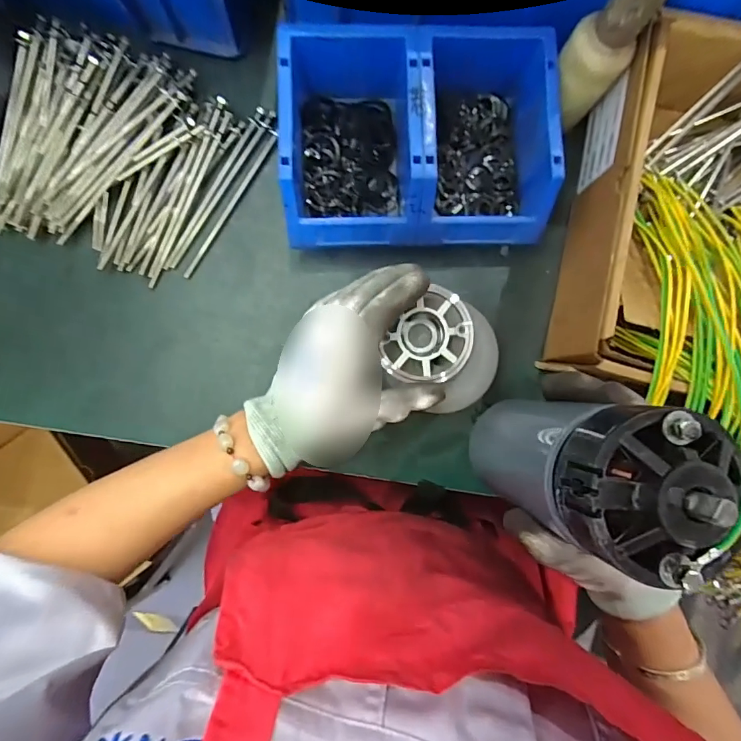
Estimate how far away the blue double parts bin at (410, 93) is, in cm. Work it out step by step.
Endpoints: (277, 131), (562, 131)
True size ≈ 23.7 cm
Size in the image = 562 - 277 = 285 px
Focal length ≈ 440 px
Depth = focal length × true size / size in the image = 440 × 23.7 / 285 = 36.6 cm
